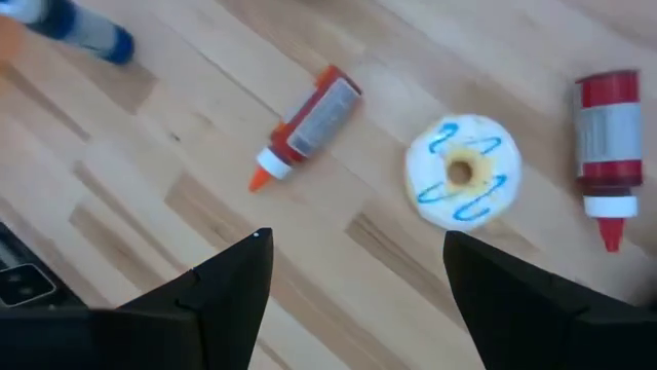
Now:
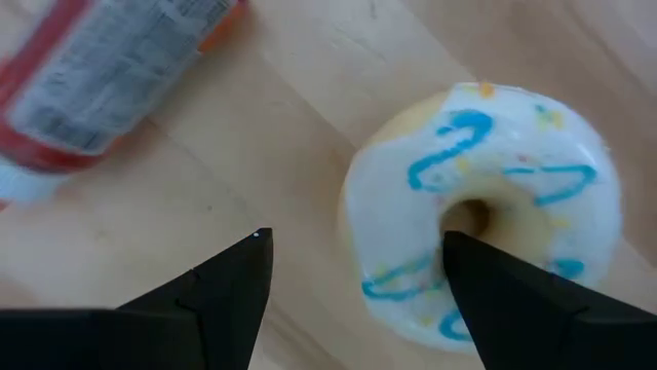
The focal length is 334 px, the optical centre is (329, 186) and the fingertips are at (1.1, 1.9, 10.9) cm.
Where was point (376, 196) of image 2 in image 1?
[416, 157]
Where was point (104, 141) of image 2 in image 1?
[310, 151]
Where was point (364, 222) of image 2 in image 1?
[413, 167]
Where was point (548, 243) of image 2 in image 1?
[490, 169]
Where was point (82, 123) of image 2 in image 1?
[307, 143]
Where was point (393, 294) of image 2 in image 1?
[430, 200]
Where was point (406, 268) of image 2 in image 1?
[433, 187]
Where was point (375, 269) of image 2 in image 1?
[420, 189]
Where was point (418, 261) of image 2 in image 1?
[437, 182]
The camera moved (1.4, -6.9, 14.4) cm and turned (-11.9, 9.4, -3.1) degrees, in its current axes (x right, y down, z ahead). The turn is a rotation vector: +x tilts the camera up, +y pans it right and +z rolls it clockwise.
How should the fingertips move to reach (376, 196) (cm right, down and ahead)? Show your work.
In image 1: (416, 157)
Lens distortion: small
Corrected for the turn = (416, 157) rotated by (11.9, -9.4, 3.1) degrees = (365, 90)
Shift in y = 90 − 196 = -106 px
Pixels from centre = 90 − 186 = -96 px
Depth = (focal length × move down − pixels from centre × move ahead) ÷ shift = (334 × (-6.9) − (-96) × 14.4) ÷ (-106) = (-2304.6 − (-1382.4)) ÷ (-106) = -922.2 ÷ (-106) = 8.7 cm
Right of the camera = (x − centre x) × depth ÷ focal length = (376 − 329) × 8.7 ÷ 334 = 1.2 cm
Down from the camera = (y − centre y) × depth ÷ focal length = (196 − 186) × 8.7 ÷ 334 = 0.3 cm
From the fingertips = (right, down, depth) − fingertips = (1.2, 0.3, 8.7) − (1.1, 1.9, 10.9) = (0.1, -1.6, -2.2) cm
Would the fingertips close on that exact spot? no
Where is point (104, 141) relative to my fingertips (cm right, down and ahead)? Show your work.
In image 1: (310, 151)
Lens distortion: small
Corrected for the turn = (310, 151) rotated by (11.9, -9.4, 3.1) degrees = (256, 74)
Shift in x = 256 − 104 = 152 px
Pixels from centre = 256 − 329 = -73 px
Depth = (focal length × move right − pixels from centre × move ahead) ÷ shift = (334 × 1.4 − (-73) × 14.4) ÷ 152 = (467.6 − (-1051.2)) ÷ 152 = 1518.8 ÷ 152 = 10.0 cm
Right of the camera = (x − centre x) × depth ÷ focal length = (104 − 329) × 10.0 ÷ 334 = -6.7 cm
Down from the camera = (y − centre y) × depth ÷ focal length = (141 − 186) × 10.0 ÷ 334 = -1.3 cm
From the fingertips = (right, down, depth) − fingertips = (-6.7, -1.3, 10.0) − (1.1, 1.9, 10.9) = (-7.8, -3.2, -0.9) cm
Would the fingertips close on that exact spot? no
